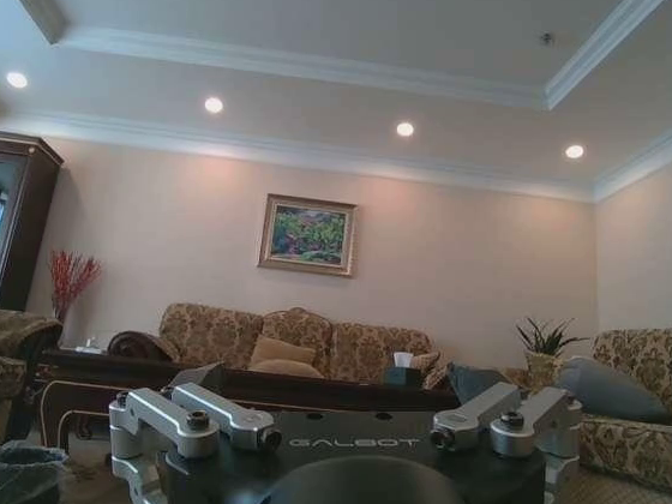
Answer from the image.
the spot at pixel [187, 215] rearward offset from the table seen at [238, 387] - 2.32 metres
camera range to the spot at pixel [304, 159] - 4.18 metres
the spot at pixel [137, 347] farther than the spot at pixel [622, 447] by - 1.10 metres
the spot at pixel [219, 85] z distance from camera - 3.46 metres
